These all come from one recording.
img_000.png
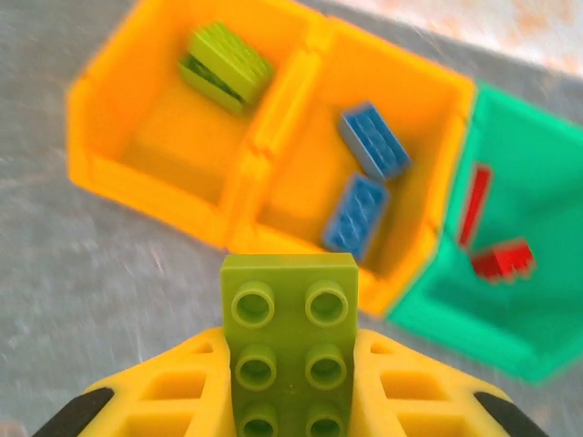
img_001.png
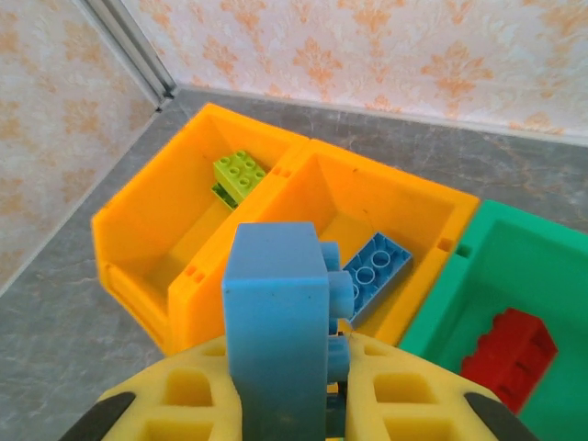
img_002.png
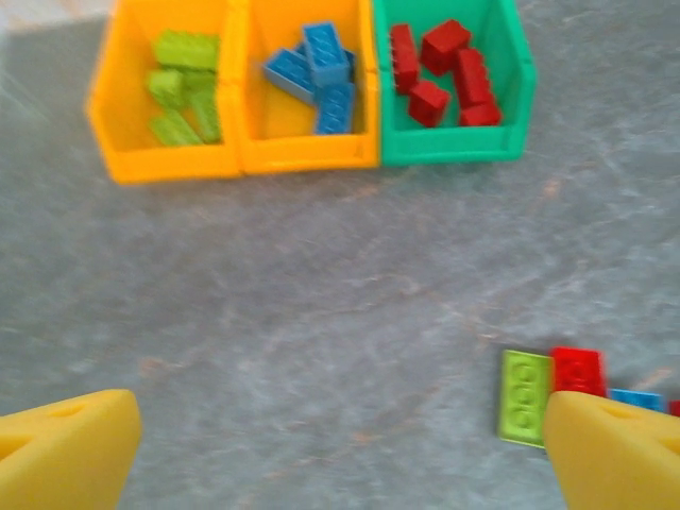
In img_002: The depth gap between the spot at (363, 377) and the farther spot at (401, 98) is 9 centimeters.
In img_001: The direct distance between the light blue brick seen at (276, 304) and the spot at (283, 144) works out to 22 centimeters.
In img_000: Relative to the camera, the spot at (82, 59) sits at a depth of 31 centimeters.
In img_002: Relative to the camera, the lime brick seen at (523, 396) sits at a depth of 30 centimeters.
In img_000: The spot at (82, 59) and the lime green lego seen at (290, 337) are 34 centimeters apart.
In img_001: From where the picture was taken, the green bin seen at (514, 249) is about 19 centimeters away.
